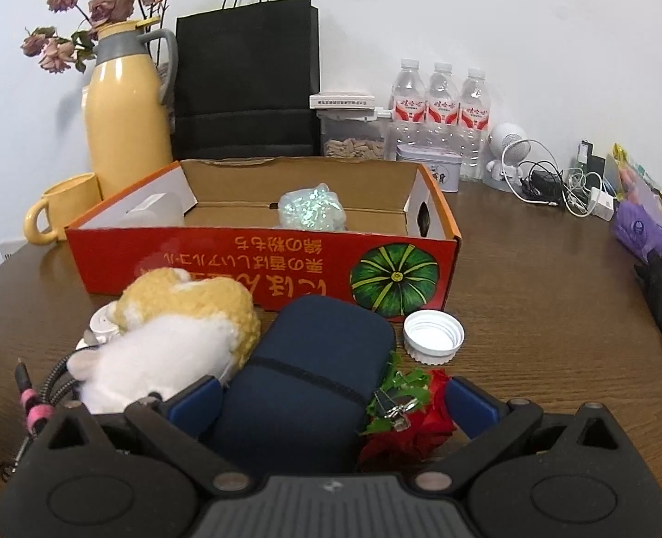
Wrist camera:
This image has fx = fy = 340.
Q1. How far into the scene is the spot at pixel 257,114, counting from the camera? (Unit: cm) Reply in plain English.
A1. It's roughly 53.0 cm from the lens.

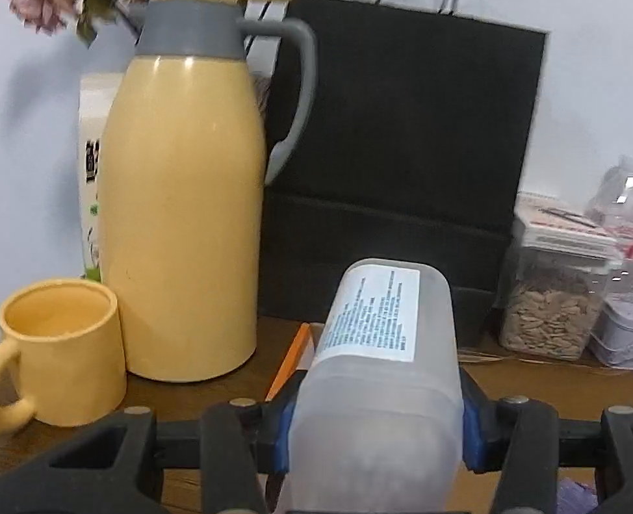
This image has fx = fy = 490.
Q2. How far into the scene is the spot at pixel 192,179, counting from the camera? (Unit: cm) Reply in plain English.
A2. It's roughly 33.2 cm from the lens.

